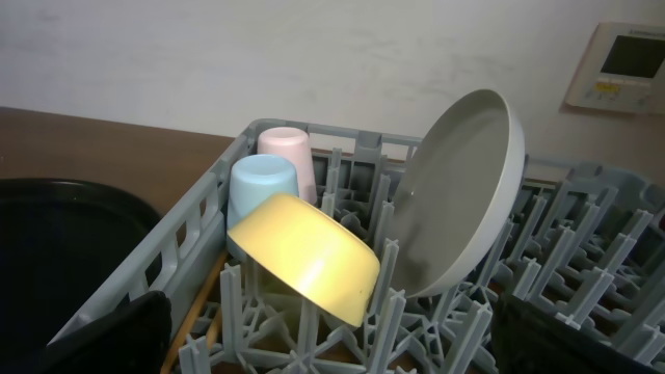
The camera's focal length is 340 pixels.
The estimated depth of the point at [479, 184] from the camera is 10.2 inches.
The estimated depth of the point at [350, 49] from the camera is 21.7 inches.
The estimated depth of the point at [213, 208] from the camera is 11.8 inches.
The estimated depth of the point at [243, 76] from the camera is 23.2 inches.
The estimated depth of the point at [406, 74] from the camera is 22.1 inches.
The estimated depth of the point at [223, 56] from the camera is 22.7 inches.
